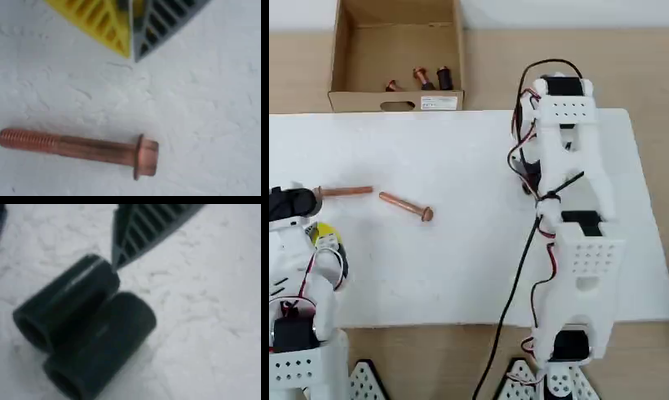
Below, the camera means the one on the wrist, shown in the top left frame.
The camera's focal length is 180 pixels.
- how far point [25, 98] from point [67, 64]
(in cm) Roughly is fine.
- About 5 cm
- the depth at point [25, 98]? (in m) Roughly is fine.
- About 0.16 m
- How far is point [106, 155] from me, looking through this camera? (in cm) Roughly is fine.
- About 14 cm
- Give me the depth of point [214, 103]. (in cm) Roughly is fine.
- About 15 cm
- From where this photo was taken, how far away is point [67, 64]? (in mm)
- About 156 mm
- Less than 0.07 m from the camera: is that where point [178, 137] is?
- Nope
